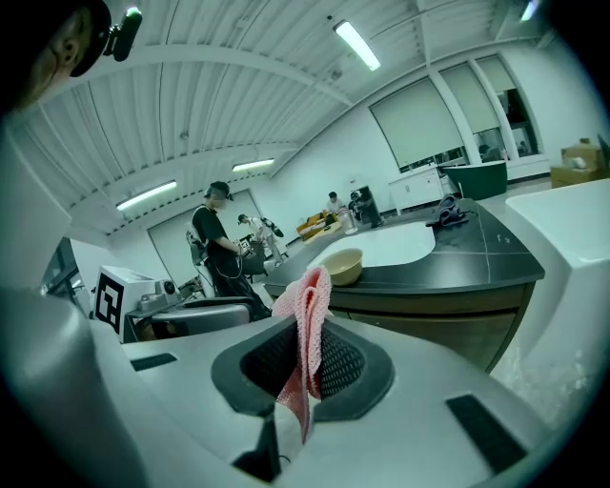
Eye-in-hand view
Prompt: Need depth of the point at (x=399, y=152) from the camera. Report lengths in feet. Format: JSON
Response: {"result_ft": 8.5}

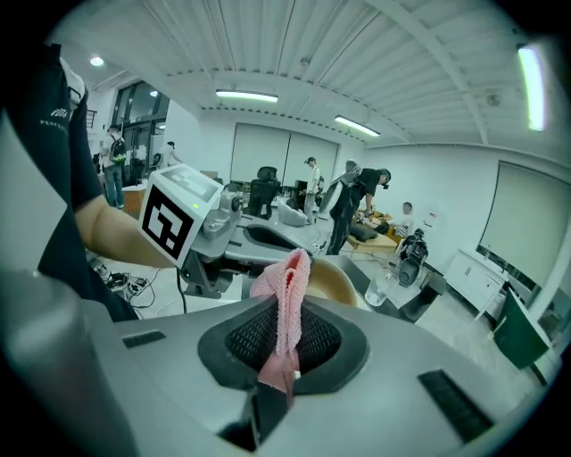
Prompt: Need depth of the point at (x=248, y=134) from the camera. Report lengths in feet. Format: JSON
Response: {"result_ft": 12.0}

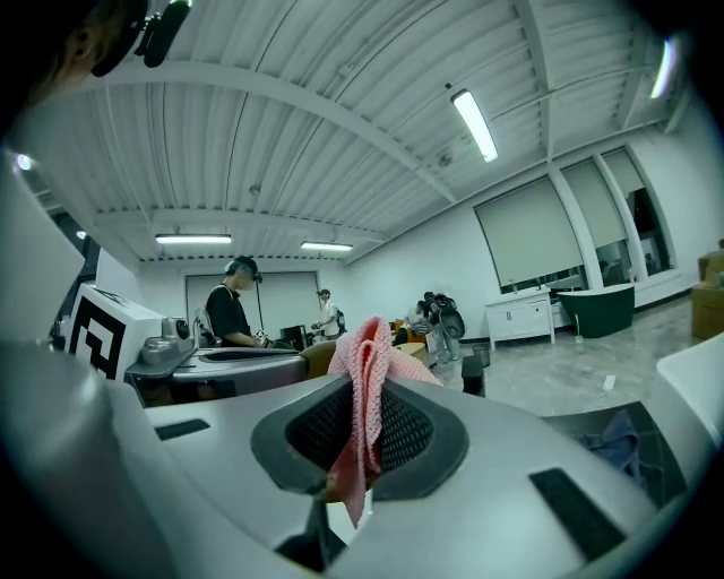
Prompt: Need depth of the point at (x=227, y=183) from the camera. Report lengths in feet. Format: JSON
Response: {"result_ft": 5.2}

